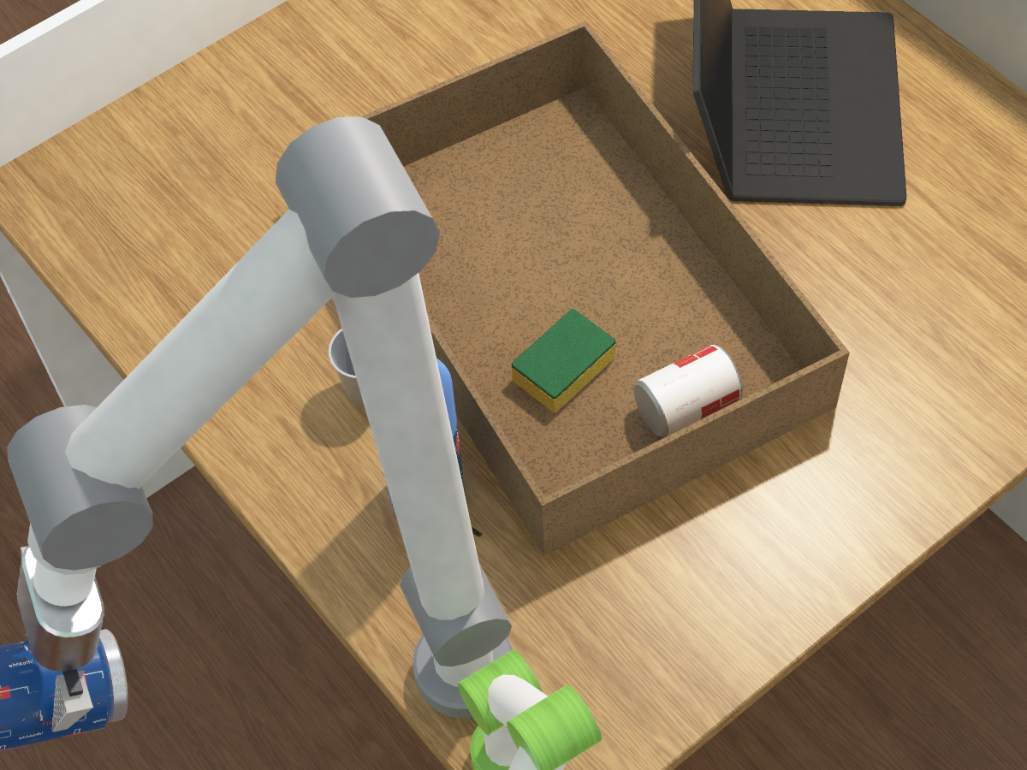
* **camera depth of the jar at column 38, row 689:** 1.4 m
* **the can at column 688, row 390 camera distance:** 2.0 m
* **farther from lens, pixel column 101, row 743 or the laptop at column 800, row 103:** Pixel column 101, row 743
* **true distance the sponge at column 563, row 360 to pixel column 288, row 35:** 0.7 m
